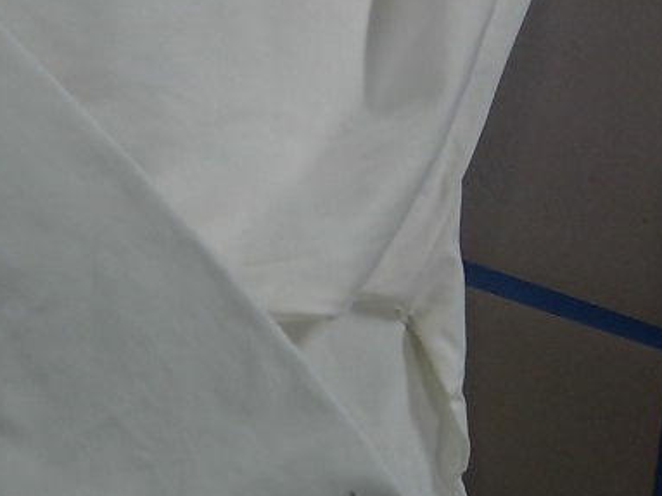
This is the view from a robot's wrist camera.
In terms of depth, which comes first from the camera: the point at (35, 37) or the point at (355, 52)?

I'd say the point at (35, 37).

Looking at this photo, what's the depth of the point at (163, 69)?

Roughly 28.5 cm from the viewpoint.

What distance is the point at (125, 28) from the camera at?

28.2 cm or so.

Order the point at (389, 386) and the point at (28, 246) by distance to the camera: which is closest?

Pretty sure it's the point at (28, 246).

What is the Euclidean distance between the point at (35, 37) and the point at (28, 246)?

7.1 cm or so.

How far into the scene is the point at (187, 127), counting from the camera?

Around 28.4 cm.

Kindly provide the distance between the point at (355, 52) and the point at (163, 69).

I'd say 7.6 cm.

